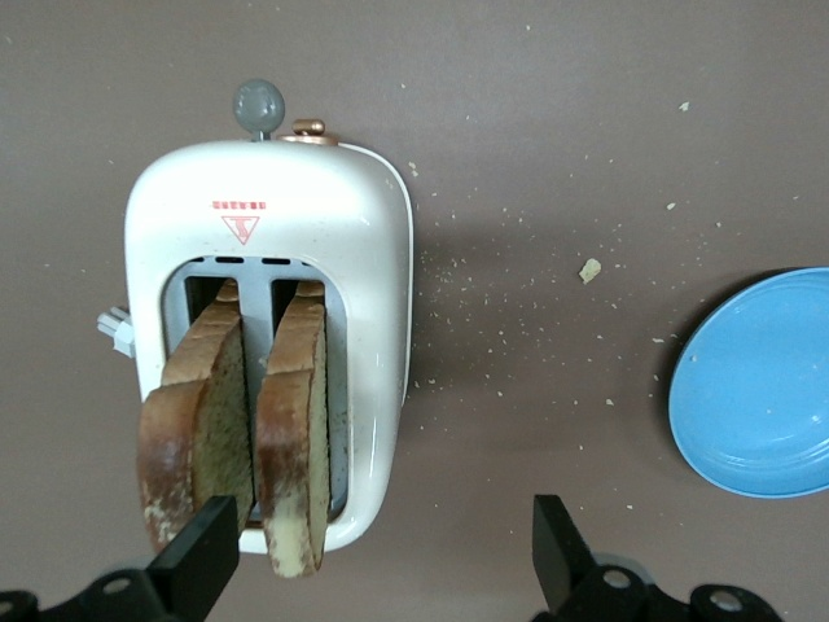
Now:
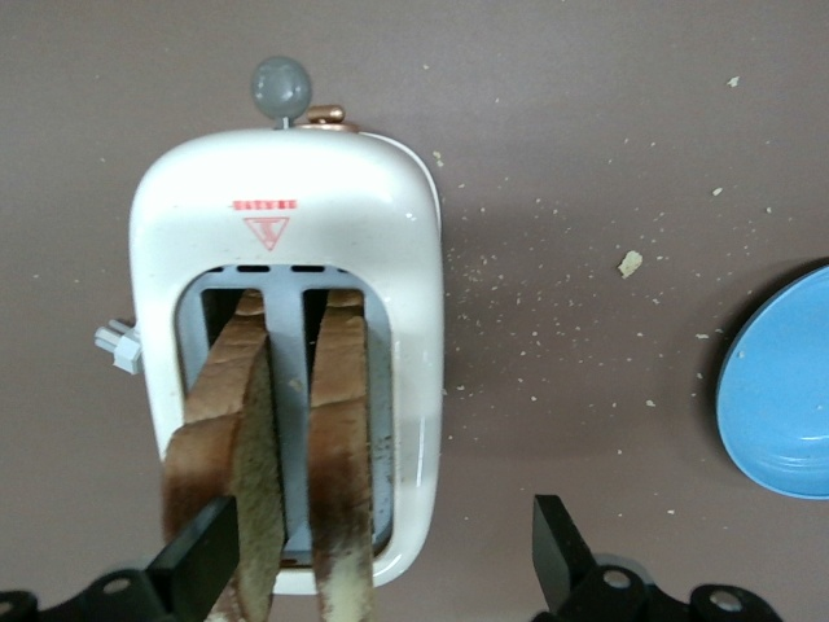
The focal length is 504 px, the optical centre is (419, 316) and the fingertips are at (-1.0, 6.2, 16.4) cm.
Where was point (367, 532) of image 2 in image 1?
[307, 480]
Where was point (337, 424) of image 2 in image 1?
[284, 387]
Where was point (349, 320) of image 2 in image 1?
[310, 307]
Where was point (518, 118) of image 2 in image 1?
[487, 134]
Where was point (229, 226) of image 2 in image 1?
[209, 222]
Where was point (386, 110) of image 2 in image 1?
[367, 124]
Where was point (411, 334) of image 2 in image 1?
[363, 321]
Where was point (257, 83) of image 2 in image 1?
[238, 101]
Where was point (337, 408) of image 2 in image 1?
[287, 376]
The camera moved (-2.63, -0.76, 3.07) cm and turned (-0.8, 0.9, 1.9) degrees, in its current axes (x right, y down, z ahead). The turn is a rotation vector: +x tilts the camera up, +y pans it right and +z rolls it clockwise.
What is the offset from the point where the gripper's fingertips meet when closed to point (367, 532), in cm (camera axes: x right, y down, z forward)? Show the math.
In image 1: (307, 480)
Lens distortion: small
Without the rotation = (307, 480) rotated by (0.8, -0.9, -1.9) degrees = (305, 477)
Shift in x = 305 - 367 = -62 px
Pixels from centre = 305 - 419 = -114 px
Depth = (focal length * move right - pixels from centre * move ahead) / shift = (504 * (-2.63) - (-114) * 3.07) / (-62) = (-1325.52 - (-349.98)) / (-62) = -975.54 / (-62) = 15.7 cm
Right of the camera = (x - centre x) * depth / focal length = (367 - 419) * 15.7 / 504 = -1.6 cm
Down from the camera = (y - centre y) * depth / focal length = (532 - 316) * 15.7 / 504 = 6.7 cm
Offset = (right, down, depth) - fingertips = (-1.6, 6.7, 15.7) - (-1.0, 6.2, 16.4) = (-0.6, 0.5, -0.7) cm
Is that point where the fingertips would close? yes
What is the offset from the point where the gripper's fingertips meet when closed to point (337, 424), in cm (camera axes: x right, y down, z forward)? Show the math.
In image 1: (284, 387)
Lens distortion: small
Without the rotation = (284, 387) rotated by (0.8, -0.9, -1.9) degrees = (278, 385)
Shift in x = 278 - 337 = -59 px
Pixels from centre = 278 - 419 = -141 px
Depth = (focal length * move right - pixels from centre * move ahead) / shift = (504 * (-2.63) - (-141) * 3.07) / (-59) = (-1325.52 - (-432.87)) / (-59) = -892.65 / (-59) = 15.1 cm
Right of the camera = (x - centre x) * depth / focal length = (337 - 419) * 15.1 / 504 = -2.5 cm
Down from the camera = (y - centre y) * depth / focal length = (424 - 316) * 15.1 / 504 = 3.2 cm
Offset = (right, down, depth) - fingertips = (-2.5, 3.2, 15.1) - (-1.0, 6.2, 16.4) = (-1.5, -3.0, -1.3) cm
Is that point where the fingertips would close? no
